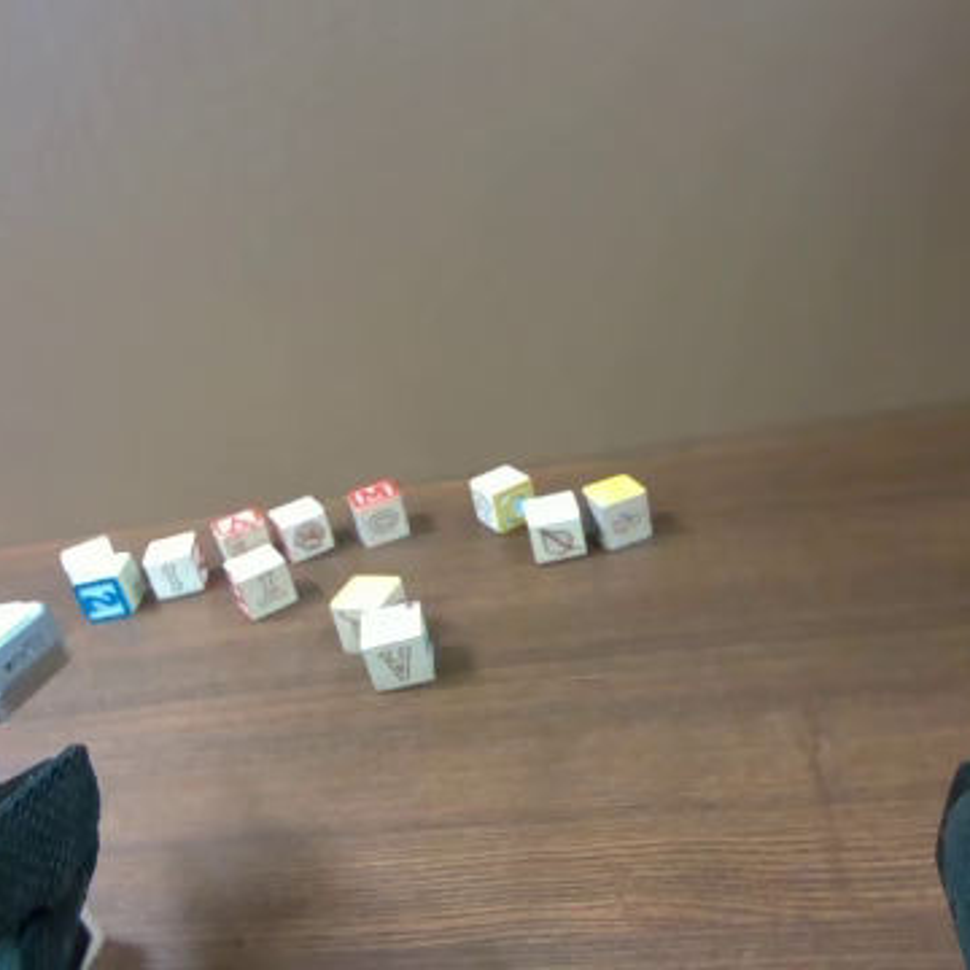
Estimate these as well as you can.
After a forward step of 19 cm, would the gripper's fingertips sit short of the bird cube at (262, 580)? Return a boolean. True
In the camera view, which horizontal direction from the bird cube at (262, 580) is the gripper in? Right.
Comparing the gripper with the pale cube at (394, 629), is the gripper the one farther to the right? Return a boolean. True
